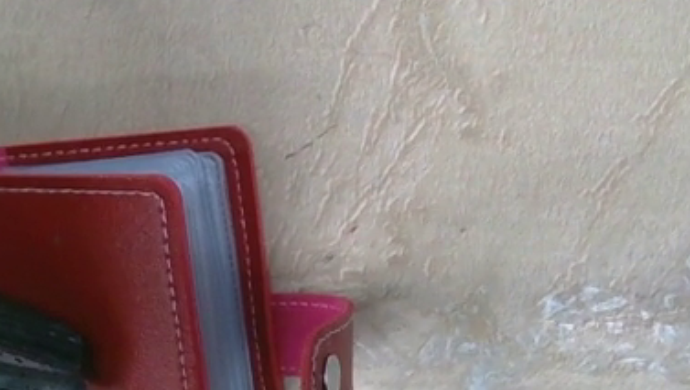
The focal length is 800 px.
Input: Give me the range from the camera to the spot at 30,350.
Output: 14.5cm.
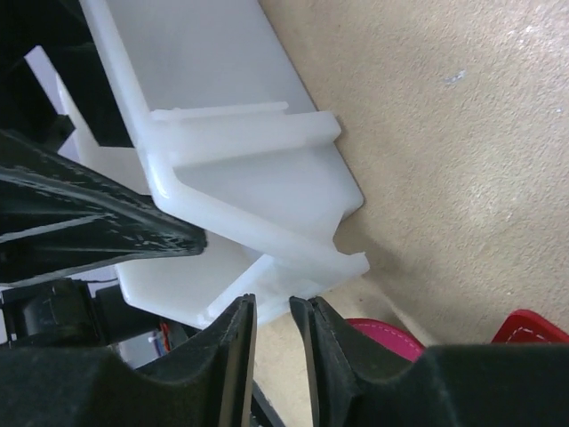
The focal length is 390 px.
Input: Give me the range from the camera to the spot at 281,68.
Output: 16.6cm.
